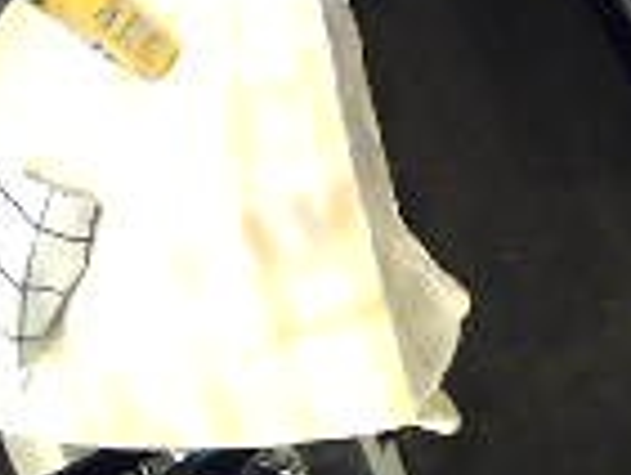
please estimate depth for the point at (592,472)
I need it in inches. Somewhere near 22.9 inches.
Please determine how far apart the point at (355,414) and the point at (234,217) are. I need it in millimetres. About 163 millimetres, straight-line.
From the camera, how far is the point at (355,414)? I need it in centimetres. Roughly 21.3 centimetres from the viewpoint.
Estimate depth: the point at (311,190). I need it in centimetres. Close to 24.0 centimetres.
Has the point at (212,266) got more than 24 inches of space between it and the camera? No.
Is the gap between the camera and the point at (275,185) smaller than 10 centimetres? No.
